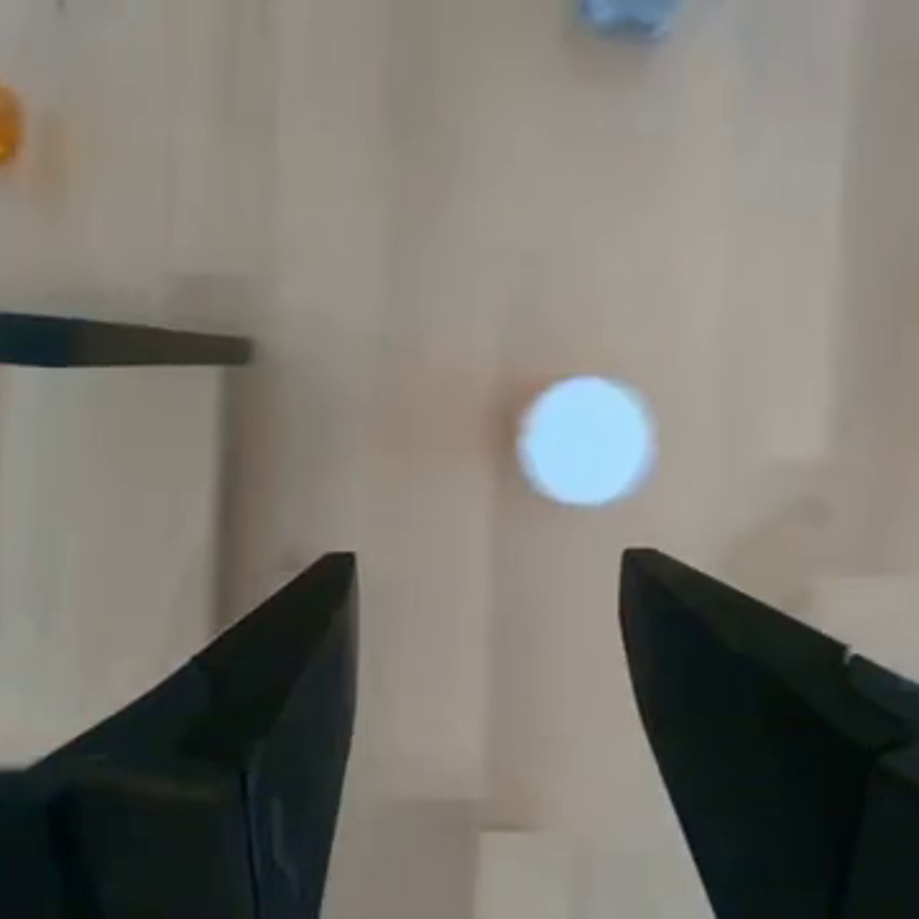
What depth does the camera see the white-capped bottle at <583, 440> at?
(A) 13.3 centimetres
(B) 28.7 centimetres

B

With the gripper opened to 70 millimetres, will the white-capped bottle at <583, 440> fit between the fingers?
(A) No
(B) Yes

B

